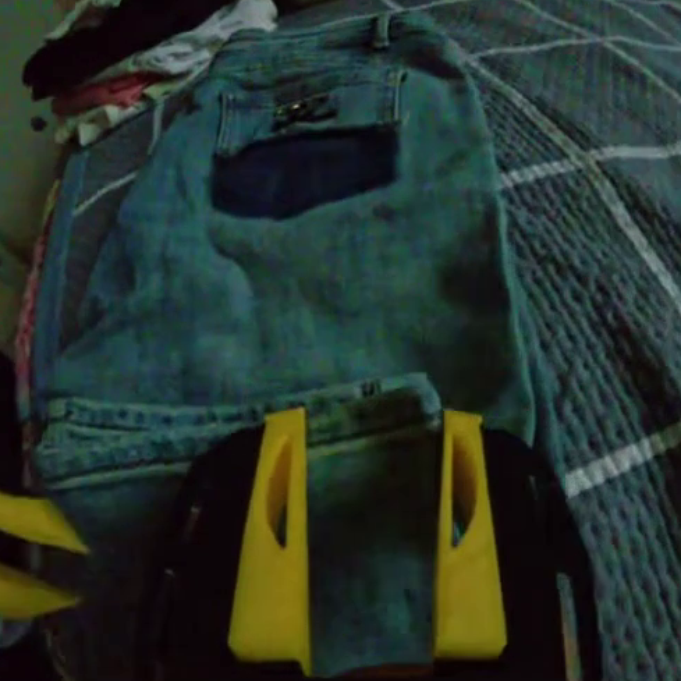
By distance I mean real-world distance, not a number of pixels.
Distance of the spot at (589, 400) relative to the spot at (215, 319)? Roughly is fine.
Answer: About 210 mm
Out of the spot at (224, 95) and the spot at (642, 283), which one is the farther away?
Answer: The spot at (224, 95)
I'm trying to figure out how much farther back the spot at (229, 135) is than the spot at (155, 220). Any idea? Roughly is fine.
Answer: About 44 mm
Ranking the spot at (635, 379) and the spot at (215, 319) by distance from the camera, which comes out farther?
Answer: The spot at (215, 319)
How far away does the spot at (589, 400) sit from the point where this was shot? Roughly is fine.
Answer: About 175 mm
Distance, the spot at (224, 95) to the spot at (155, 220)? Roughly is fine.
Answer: About 147 mm
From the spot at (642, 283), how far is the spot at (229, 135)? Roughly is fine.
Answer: About 306 mm
